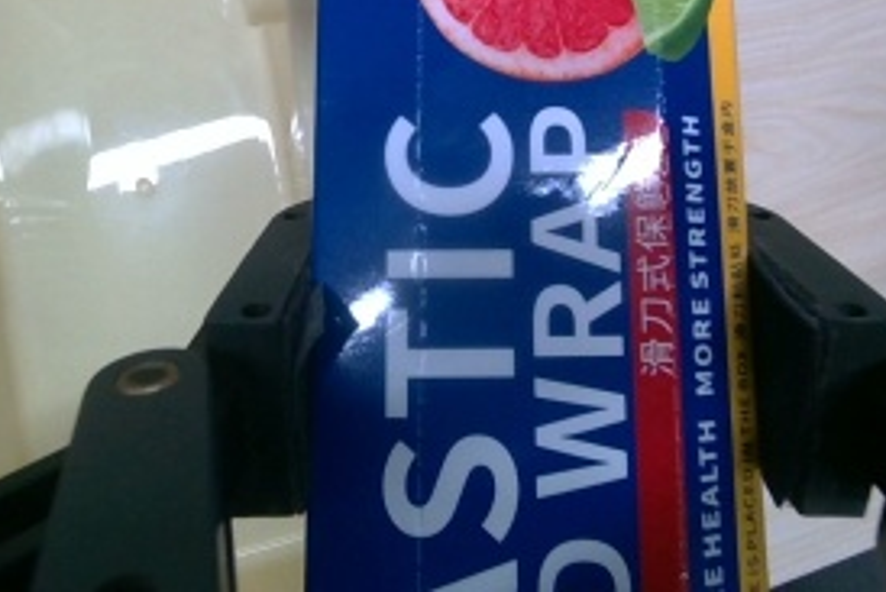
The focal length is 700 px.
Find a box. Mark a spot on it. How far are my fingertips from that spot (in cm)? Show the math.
Where the fingertips would meet: pixel (513, 244), depth ≈ 11.2 cm
Box: pixel (531, 435), depth ≈ 7.9 cm
Forward = object depth - fingertip depth = 7.9 - 11.2 = -3.3 cm
Right of the fingertips ≈ -0.1 cm
Down from the fingertips ≈ 2.0 cm
Straight-line distance = √(forward² + right² + down²) = √((-3.3)² + (-0.1)² + 2.0²) = 3.9 cm
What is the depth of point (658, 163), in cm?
8.5
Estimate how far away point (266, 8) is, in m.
0.35
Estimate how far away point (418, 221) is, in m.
0.08
